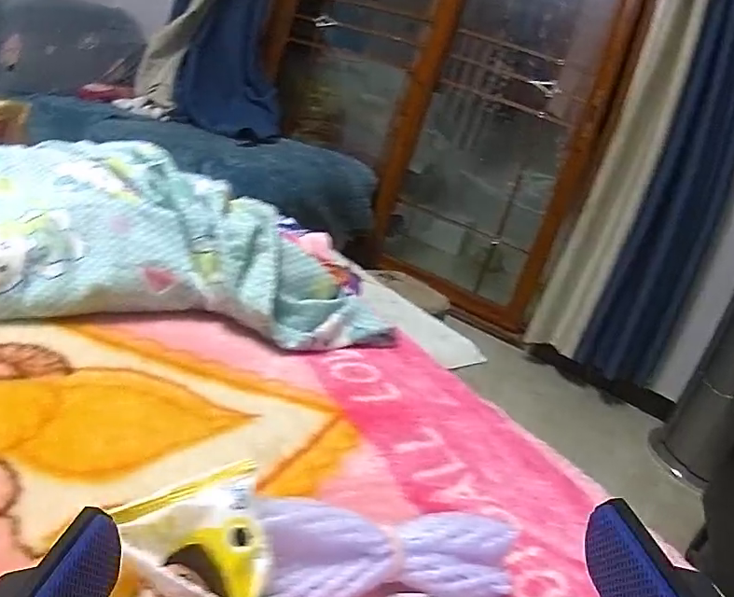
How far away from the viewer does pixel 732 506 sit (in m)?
1.126

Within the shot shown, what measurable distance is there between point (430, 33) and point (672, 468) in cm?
205.2

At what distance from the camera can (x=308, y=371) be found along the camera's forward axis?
47.6cm

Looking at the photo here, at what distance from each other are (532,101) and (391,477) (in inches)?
93.64

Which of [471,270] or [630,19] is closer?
[630,19]

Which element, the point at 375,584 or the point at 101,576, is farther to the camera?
the point at 375,584

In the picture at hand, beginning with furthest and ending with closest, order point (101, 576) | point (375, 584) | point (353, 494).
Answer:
point (353, 494) > point (375, 584) > point (101, 576)

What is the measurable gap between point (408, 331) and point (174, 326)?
59.6 cm

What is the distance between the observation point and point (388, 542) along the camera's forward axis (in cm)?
27.1

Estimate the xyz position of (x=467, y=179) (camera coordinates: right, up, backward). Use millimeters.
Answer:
(463, 552, -2591)

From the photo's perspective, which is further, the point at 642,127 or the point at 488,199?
the point at 488,199

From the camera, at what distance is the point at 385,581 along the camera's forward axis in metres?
0.265

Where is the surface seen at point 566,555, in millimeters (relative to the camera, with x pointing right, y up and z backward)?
(139, -172, -349)

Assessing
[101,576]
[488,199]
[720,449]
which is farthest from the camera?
[488,199]

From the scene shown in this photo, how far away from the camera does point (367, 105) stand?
264.9 centimetres

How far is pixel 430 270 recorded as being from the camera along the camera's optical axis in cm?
275.4

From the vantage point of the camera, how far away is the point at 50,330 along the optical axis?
40.4cm

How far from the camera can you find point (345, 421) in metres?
0.422

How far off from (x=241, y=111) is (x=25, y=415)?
233.1 centimetres

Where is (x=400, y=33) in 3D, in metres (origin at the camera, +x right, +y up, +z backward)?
(0.164, 1.250, -2.498)

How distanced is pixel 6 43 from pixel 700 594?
9.484 feet

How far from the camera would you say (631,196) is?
1.944m

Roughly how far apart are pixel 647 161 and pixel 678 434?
3.234 ft
